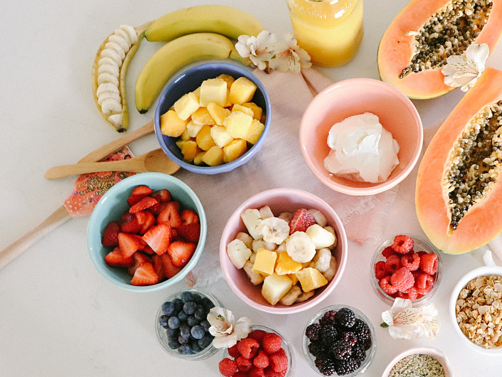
To grasp the small glass cup seen at (368,351), the gripper must open about 9.4 cm.
The estimated depth of the small glass cup seen at (368,351) from the camera is 85.4 cm.
The width of the teal ceramic bowl seen at (120,207) is 15.3 cm.
The width across the pink ceramic bowl seen at (279,207) works out to 15.6 cm.
The estimated distance from the small glass cup seen at (368,351) to the pink ceramic bowl seen at (279,207) is 21.2 cm.
